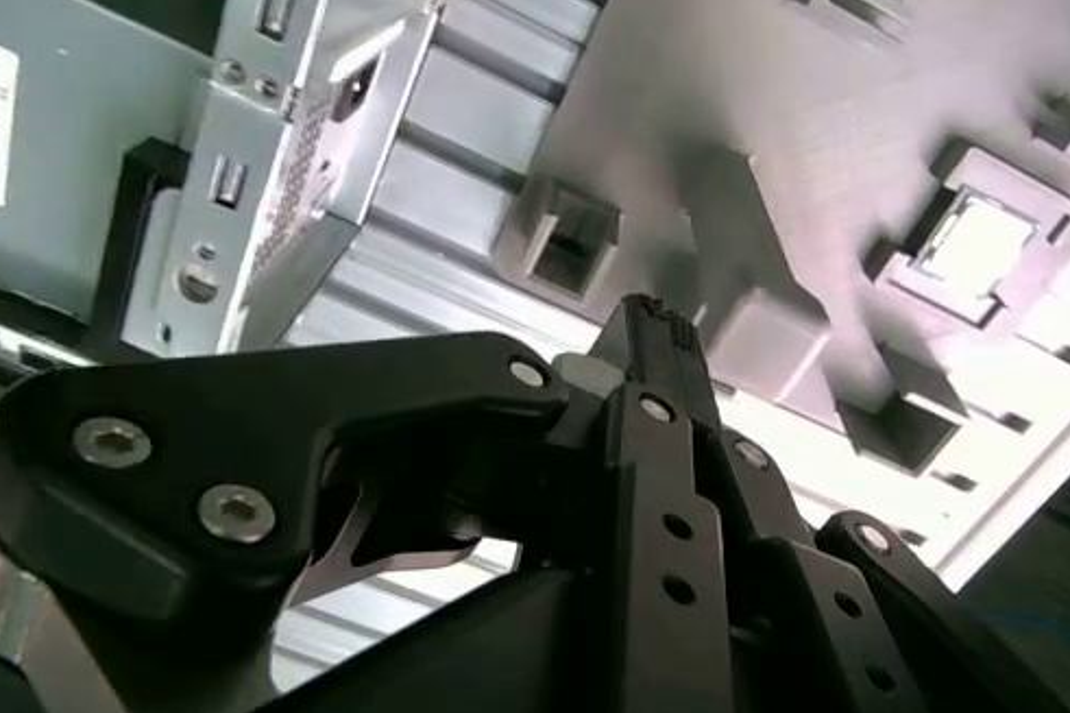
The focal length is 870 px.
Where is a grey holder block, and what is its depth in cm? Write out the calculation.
Position in the image: (907, 432)
Edge pixels: (869, 456), (936, 367)
Size in the image = √((936 − 869)² + (456 − 367)²) = 111 px
True size ≈ 5.0 cm
Distance from the camera = focal length × true size ÷ size in the image = 870 × 5.0 ÷ 111 = 39.2 cm
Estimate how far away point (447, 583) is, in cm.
47.6
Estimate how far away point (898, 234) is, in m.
0.355
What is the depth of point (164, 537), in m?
0.069
